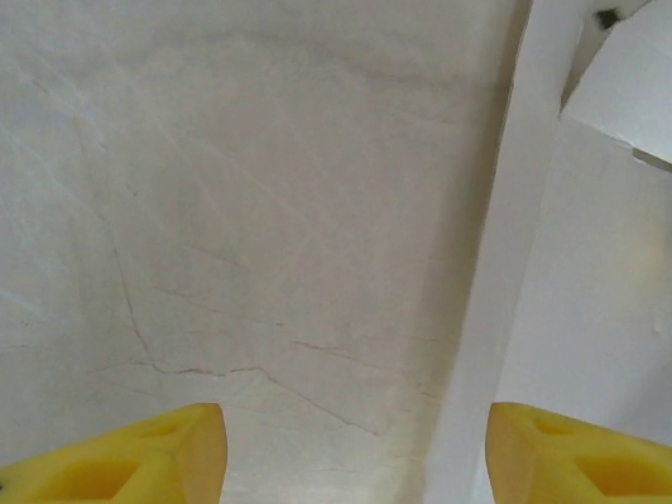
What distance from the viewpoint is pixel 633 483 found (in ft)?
0.231

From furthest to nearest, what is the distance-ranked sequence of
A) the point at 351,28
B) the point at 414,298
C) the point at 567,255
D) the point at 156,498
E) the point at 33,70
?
1. the point at 567,255
2. the point at 414,298
3. the point at 351,28
4. the point at 33,70
5. the point at 156,498

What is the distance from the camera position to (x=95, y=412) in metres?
0.165

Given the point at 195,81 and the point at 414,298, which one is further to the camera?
the point at 414,298

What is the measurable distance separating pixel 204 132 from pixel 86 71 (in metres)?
0.039

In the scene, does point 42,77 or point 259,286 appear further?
point 259,286

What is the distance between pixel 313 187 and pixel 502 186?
0.085 meters

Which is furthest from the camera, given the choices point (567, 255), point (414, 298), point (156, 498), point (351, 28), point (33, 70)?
point (567, 255)

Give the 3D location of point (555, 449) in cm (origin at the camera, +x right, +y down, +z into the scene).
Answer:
(3.2, 2.8, 7.1)

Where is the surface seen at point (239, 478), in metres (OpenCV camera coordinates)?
(-0.036, 0.083, 0.185)

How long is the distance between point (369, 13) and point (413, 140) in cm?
5.0

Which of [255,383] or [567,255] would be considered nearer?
[255,383]

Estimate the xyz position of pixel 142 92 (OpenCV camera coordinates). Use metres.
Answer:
(-0.062, -0.051, 0.159)

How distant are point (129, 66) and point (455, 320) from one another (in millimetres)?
155

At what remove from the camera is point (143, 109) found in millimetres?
160

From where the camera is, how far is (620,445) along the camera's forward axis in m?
0.071

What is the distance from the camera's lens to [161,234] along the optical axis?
16.6cm

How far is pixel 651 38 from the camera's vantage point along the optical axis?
0.222m

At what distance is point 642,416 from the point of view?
0.842 ft

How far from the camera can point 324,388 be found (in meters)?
0.193

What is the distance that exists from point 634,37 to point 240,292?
212 mm

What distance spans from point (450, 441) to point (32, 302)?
0.170 metres

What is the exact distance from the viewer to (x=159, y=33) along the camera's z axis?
0.521 ft
